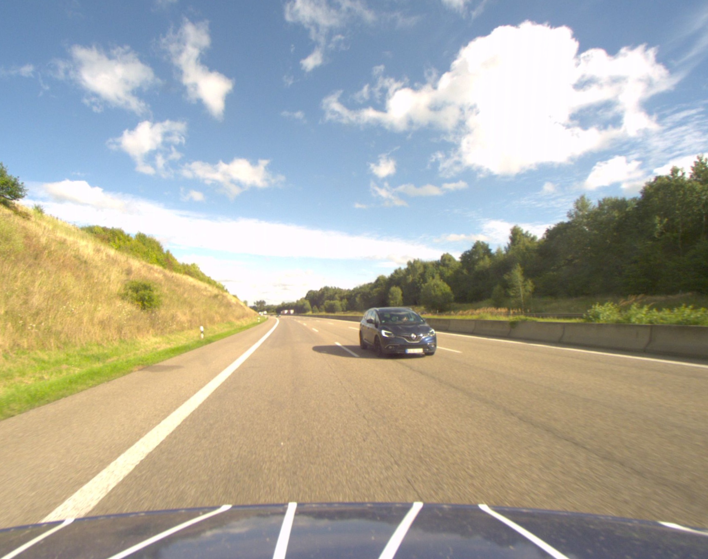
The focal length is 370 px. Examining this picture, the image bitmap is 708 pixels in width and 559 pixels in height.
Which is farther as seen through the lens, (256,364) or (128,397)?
(256,364)

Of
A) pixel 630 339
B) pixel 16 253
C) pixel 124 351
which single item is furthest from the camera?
pixel 16 253

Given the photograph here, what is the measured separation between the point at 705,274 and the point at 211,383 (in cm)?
5621

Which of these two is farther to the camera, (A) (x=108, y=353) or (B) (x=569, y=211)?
(B) (x=569, y=211)

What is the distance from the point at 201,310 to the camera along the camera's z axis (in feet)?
131

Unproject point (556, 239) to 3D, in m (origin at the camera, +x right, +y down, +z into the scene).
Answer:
(35.10, -6.55, 75.32)

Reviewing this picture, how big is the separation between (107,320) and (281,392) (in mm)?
14260

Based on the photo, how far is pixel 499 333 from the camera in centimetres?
2046

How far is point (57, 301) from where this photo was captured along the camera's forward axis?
1459cm

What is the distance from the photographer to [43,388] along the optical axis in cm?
725

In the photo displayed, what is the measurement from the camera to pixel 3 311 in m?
11.5

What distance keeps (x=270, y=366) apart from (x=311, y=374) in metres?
2.05

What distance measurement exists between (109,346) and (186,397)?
1122cm

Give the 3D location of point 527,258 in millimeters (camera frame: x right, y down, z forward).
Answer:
(34727, -3738, 85800)

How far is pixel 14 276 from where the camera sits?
48.6 feet

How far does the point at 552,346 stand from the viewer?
52.3ft

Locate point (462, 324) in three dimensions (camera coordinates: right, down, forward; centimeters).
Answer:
(645, 292, 2456)

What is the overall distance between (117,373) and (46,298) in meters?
7.25

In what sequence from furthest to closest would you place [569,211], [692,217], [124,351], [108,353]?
[569,211], [692,217], [124,351], [108,353]

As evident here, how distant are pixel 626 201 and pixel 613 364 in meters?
65.4

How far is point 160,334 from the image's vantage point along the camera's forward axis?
21694 millimetres

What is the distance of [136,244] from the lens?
6175cm

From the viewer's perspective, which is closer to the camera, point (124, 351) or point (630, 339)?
point (630, 339)
